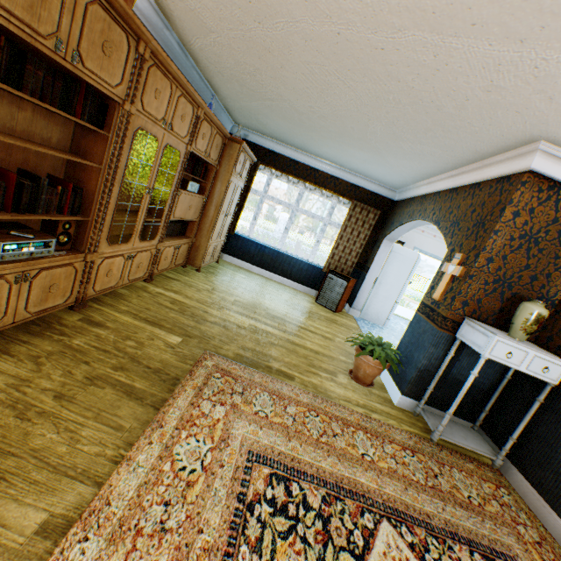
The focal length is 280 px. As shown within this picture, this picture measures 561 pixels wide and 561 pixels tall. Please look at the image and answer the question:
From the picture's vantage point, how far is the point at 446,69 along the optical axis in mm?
2283

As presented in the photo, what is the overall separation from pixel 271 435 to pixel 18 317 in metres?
2.21

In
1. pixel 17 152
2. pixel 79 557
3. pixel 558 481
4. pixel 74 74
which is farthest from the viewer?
pixel 558 481

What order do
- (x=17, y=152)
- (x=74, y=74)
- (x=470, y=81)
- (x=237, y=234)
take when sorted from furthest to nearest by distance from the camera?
(x=237, y=234), (x=470, y=81), (x=17, y=152), (x=74, y=74)

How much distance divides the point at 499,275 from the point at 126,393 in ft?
12.6

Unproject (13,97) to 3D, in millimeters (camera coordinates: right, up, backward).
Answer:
(-1830, 1253, -1923)

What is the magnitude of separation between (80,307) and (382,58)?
3.69 metres

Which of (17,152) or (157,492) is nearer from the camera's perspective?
(157,492)

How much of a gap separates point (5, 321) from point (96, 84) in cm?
191

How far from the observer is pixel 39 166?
7.50 ft

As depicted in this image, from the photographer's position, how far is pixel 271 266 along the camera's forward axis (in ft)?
24.3

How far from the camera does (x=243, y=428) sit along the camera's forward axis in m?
2.16

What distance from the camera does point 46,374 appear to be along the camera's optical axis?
199 cm

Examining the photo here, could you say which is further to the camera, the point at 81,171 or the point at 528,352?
the point at 528,352

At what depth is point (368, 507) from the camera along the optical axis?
6.32 feet

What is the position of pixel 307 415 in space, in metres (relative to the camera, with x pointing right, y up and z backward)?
(0.25, -1.26, -2.61)

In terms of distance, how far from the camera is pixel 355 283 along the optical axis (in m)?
7.36

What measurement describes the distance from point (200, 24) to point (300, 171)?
407cm

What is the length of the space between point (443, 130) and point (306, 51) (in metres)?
1.76

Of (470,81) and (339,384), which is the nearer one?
(470,81)

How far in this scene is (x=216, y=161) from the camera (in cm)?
494

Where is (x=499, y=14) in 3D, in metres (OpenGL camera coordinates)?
(1.31, 1.59, -1.68)

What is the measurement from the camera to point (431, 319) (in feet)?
11.5
